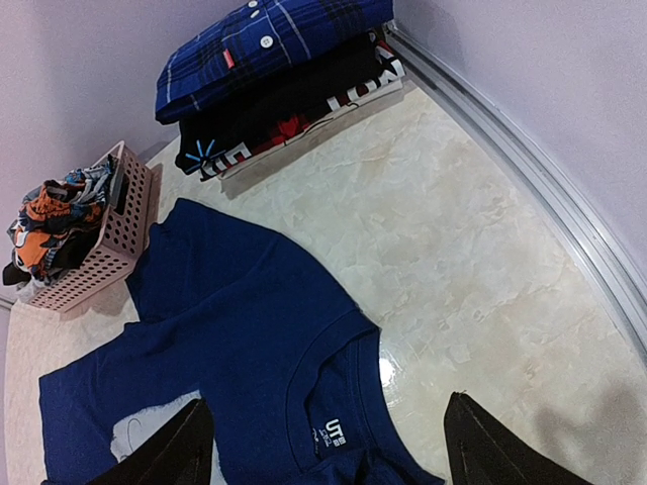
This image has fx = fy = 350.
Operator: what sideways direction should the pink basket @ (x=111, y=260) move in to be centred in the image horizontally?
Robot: right
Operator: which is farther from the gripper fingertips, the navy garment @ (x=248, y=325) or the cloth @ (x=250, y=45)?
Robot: cloth
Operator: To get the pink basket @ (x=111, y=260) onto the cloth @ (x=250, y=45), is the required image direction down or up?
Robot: up
